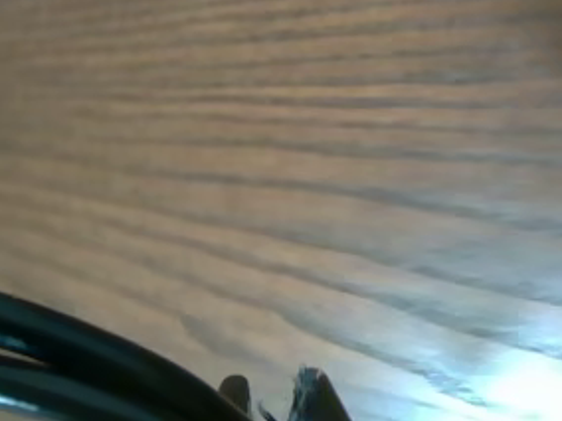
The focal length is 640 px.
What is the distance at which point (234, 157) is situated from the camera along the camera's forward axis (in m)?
0.209

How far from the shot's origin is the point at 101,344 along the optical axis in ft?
0.221

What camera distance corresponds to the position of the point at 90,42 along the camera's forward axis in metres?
0.236

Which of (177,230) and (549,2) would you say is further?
(177,230)

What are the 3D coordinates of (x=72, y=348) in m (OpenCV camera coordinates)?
(-0.022, 0.014, 0.066)

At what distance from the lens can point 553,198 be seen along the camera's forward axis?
0.522 feet

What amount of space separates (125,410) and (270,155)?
14.1 cm

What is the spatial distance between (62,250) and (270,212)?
0.350ft

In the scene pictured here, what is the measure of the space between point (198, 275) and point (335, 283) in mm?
54

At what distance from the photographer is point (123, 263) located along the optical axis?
0.805 ft

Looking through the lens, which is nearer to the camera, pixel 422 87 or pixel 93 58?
pixel 422 87

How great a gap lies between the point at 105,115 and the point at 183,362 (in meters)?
0.096

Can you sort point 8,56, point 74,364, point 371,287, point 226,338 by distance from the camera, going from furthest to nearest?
point 8,56
point 226,338
point 371,287
point 74,364

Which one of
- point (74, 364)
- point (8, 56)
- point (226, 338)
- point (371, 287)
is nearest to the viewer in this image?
point (74, 364)

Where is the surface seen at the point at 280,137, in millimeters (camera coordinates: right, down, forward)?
(0, -23, 198)

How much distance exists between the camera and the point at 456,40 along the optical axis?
0.542 ft

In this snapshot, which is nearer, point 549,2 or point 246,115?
point 549,2

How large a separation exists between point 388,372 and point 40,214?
0.161 metres

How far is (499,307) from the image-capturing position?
6.72 inches

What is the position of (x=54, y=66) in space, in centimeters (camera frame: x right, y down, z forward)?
(-8.9, -5.7, 24.9)

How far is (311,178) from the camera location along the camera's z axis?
0.639 ft

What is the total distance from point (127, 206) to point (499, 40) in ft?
0.469

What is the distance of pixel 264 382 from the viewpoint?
21.7cm
